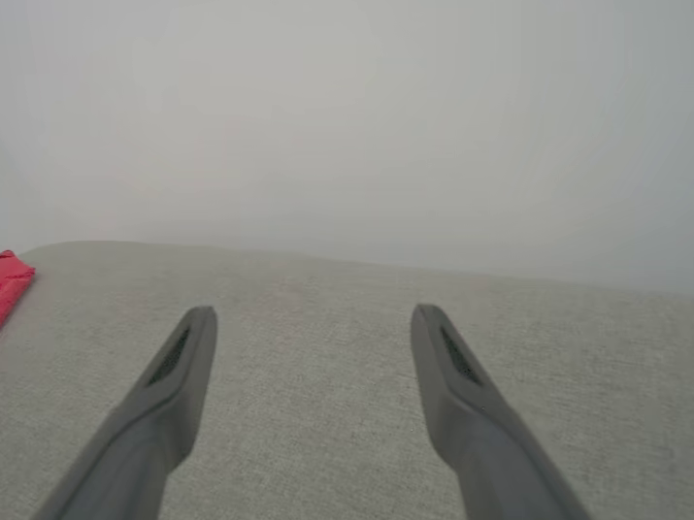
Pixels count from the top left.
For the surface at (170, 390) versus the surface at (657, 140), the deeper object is the surface at (657, 140).
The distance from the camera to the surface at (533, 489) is 71mm.
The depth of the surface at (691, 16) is 355mm.
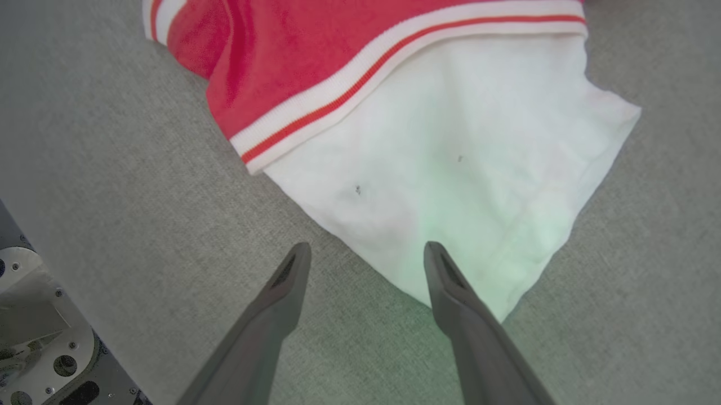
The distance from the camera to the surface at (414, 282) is 130mm.
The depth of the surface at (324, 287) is 131mm.
